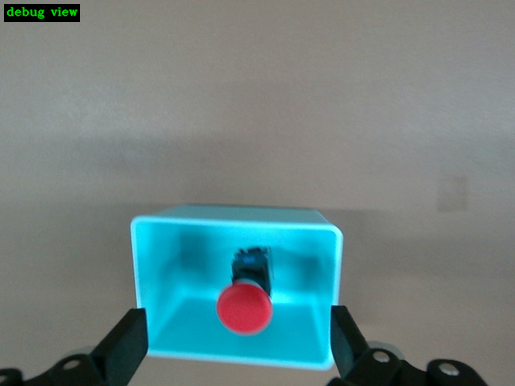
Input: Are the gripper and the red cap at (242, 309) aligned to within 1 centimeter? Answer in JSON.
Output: {"answer": false}
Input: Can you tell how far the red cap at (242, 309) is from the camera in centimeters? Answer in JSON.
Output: {"answer_cm": 21.8}
